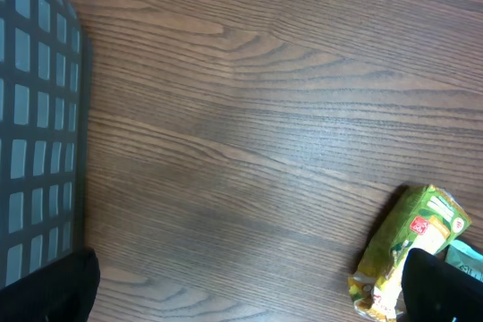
[INFO] the packet located at (427, 220) sideways distance from gripper (centimetres; positive means right): +16.6
[INFO] the packet located at (427, 220) forward separation from the jaw tips along the gripper's axis (centimetres): 14.4
